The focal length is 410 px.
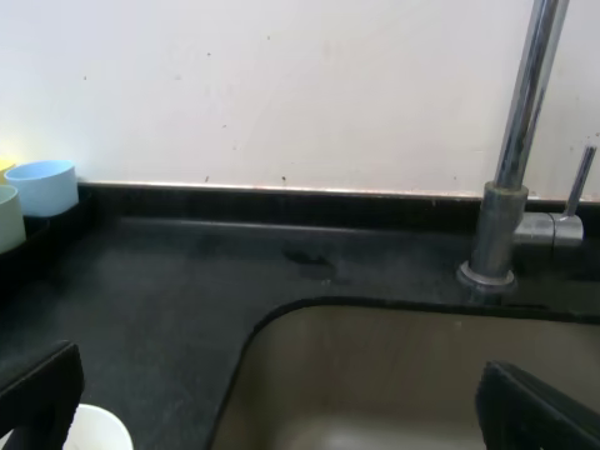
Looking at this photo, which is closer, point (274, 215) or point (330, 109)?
point (330, 109)

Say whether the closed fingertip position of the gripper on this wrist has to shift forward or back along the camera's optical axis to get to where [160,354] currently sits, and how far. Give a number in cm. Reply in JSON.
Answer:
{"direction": "forward", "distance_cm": 21.5}

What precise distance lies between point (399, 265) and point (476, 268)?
0.072 meters

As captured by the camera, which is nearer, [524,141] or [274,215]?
[524,141]

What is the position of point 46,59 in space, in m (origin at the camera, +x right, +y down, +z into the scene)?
(-0.303, -0.199, 0.474)

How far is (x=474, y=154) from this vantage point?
47.2cm

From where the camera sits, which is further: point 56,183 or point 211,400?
point 56,183

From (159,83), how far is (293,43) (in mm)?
163

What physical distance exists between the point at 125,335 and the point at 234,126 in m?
0.268

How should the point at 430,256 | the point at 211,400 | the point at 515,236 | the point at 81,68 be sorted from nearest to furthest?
the point at 211,400, the point at 515,236, the point at 430,256, the point at 81,68

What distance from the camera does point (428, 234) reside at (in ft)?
1.602

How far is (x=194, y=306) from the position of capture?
0.369 metres

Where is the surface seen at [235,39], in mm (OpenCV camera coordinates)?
(-71, -203, 445)

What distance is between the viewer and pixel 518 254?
431 millimetres

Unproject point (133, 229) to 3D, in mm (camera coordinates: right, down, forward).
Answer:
(-211, 6, 507)

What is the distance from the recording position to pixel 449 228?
48.9 centimetres

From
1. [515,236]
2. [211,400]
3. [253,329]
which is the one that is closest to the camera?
[211,400]

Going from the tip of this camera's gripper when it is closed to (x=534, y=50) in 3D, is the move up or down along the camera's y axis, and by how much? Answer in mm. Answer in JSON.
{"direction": "up", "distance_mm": 170}

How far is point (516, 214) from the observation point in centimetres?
37.5

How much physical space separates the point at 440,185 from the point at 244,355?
0.312 metres

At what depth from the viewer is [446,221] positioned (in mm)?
488

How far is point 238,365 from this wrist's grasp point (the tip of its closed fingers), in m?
0.218

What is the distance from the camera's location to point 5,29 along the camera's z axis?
1.524 ft

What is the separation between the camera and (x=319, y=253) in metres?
0.452

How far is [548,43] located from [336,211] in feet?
0.851

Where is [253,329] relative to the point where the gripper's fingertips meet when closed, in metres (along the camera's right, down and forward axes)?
(-0.035, 0.056, 0.241)

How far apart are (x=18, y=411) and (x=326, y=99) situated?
0.438 meters
